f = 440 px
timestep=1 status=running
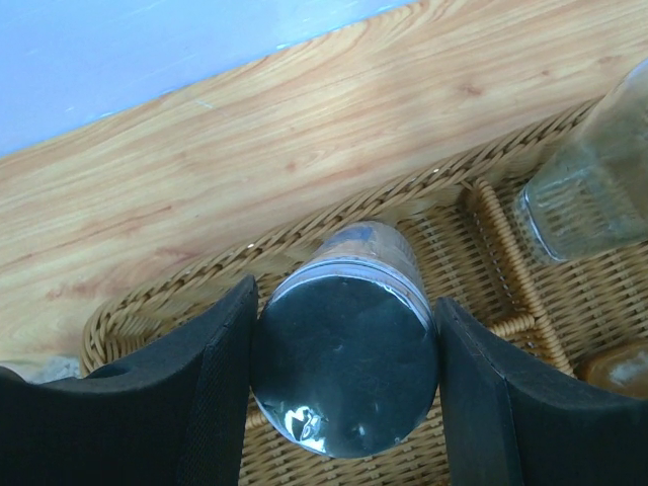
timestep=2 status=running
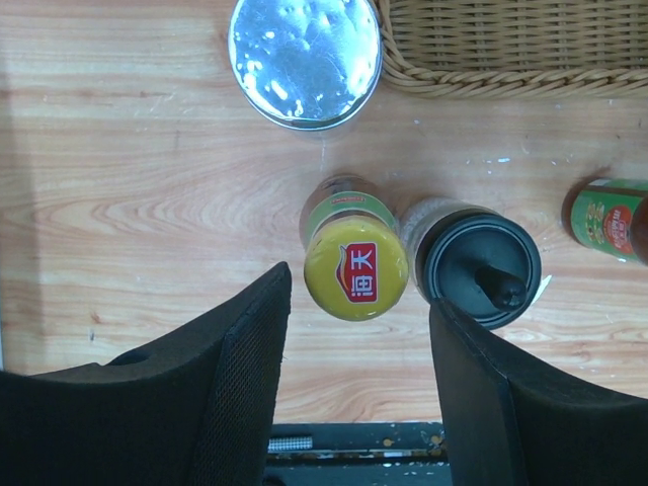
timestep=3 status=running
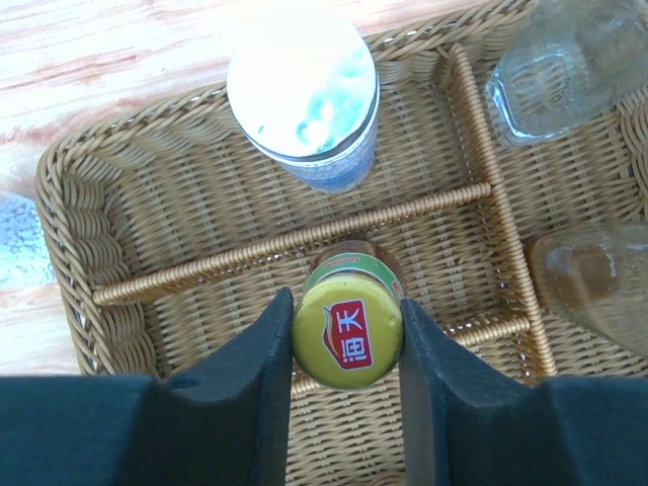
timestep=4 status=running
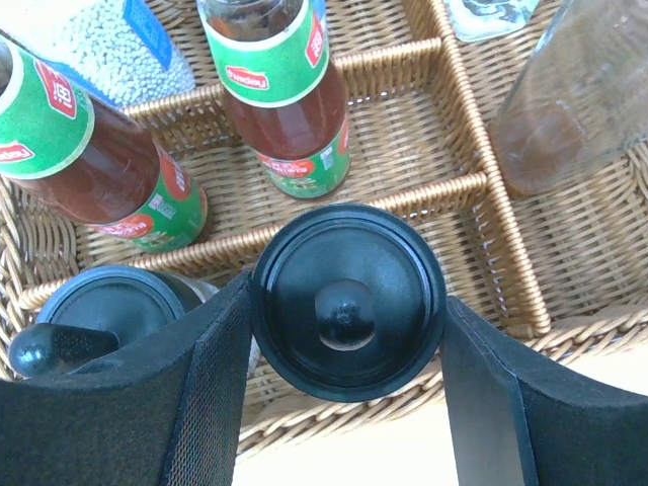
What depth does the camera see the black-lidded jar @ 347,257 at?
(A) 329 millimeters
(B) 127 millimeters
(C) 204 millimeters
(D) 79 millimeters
B
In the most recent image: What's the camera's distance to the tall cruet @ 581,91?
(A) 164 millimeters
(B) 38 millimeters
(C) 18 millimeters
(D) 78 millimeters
A
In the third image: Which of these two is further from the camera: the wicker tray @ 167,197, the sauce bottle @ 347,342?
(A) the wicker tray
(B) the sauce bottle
A
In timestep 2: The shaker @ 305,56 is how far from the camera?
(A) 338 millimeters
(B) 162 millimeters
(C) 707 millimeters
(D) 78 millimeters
B
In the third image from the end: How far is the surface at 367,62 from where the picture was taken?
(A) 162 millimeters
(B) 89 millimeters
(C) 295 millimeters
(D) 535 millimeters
A
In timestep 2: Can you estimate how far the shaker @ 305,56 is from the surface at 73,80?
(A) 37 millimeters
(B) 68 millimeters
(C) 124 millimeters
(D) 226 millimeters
D
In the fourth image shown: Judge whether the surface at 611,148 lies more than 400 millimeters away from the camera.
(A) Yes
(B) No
B
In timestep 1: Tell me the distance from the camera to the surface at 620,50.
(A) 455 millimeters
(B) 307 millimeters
B
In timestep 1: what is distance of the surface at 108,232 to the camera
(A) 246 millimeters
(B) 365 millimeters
B
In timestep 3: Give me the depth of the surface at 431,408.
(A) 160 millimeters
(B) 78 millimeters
B
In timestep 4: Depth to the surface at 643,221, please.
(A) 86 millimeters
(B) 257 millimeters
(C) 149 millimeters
B
